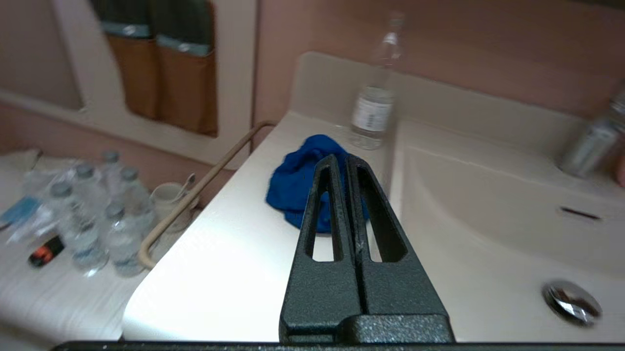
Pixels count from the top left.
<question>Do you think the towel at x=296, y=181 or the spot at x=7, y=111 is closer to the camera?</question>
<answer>towel at x=296, y=181</answer>
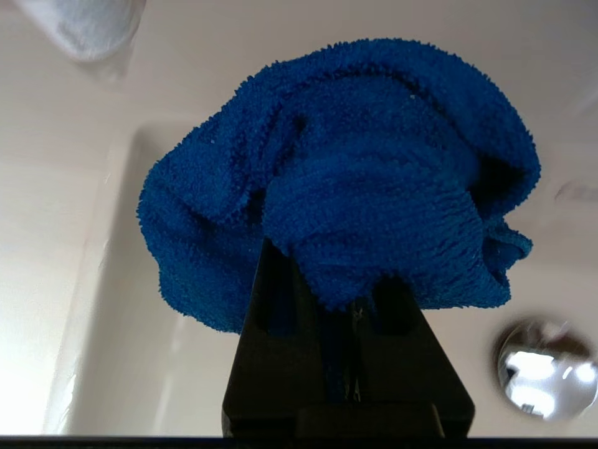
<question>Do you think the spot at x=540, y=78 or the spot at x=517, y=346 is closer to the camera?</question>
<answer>spot at x=540, y=78</answer>
